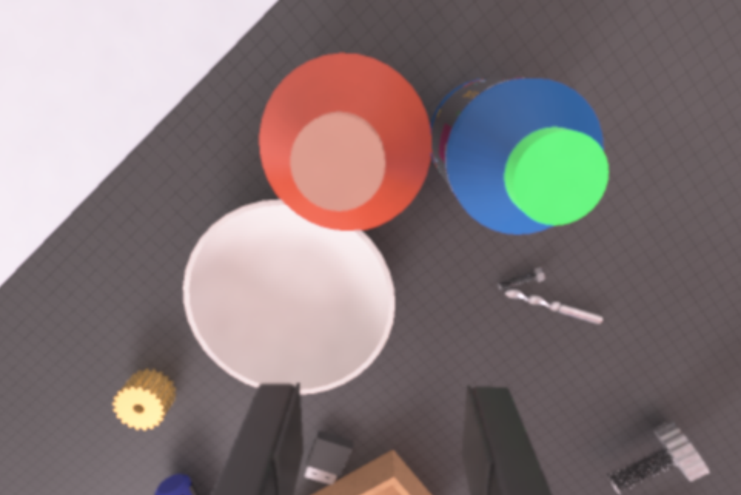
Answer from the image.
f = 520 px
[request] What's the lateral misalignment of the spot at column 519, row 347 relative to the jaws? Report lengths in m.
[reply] Probably 0.091 metres right.
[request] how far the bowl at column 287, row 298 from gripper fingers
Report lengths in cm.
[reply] I'd put it at 22.6 centimetres.
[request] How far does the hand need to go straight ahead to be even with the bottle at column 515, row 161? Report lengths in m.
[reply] About 0.079 metres.
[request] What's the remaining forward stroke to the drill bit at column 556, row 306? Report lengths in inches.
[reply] Around 8.4 inches to go.
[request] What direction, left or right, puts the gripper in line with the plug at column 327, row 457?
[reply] Left for the plug at column 327, row 457.
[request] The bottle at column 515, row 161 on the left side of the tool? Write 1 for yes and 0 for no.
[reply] 0
